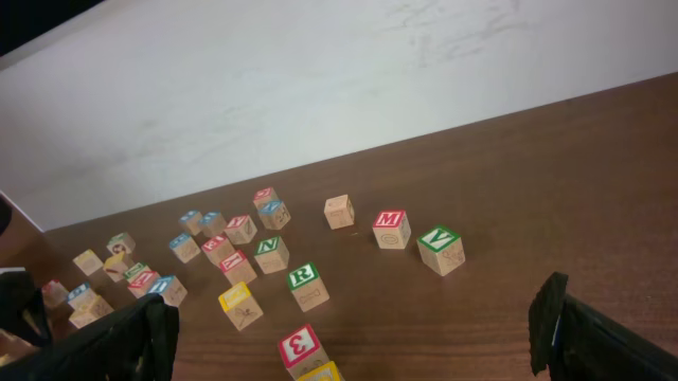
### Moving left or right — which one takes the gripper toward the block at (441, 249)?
right

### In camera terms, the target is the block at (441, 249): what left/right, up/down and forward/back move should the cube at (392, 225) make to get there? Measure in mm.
right 35, down 15, back 55

